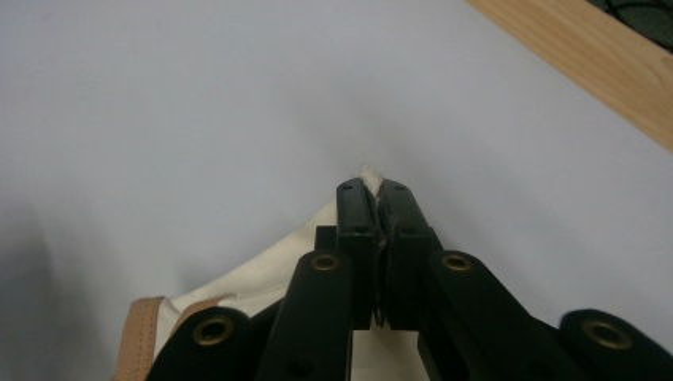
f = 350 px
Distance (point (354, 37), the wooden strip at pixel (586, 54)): 17 centimetres.
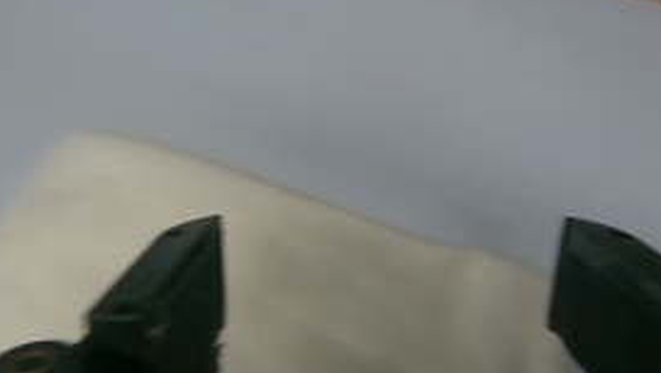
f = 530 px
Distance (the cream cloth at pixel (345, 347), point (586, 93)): 11 centimetres.
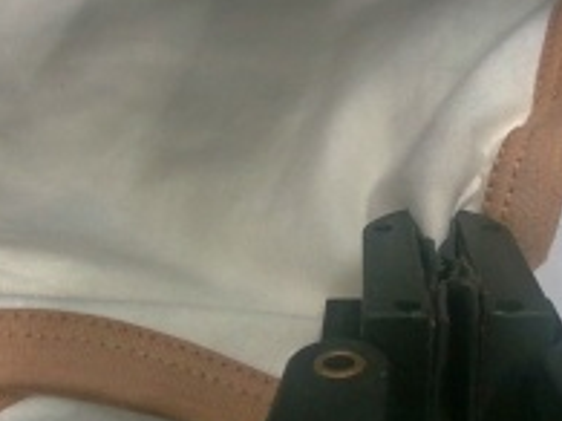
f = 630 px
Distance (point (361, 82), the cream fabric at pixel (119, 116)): 7 centimetres.
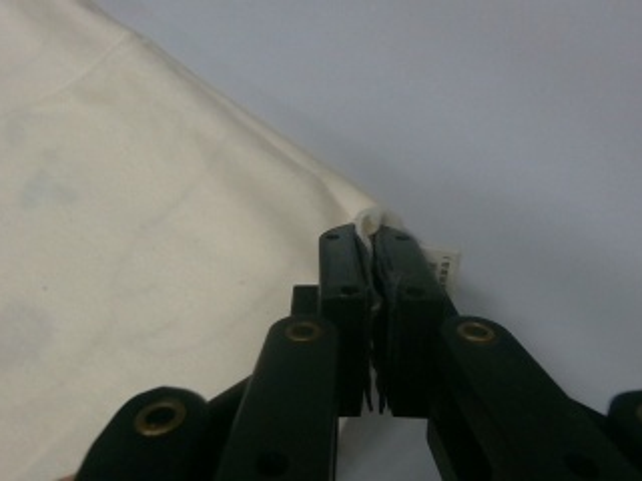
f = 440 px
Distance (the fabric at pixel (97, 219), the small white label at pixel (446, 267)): 11 centimetres.
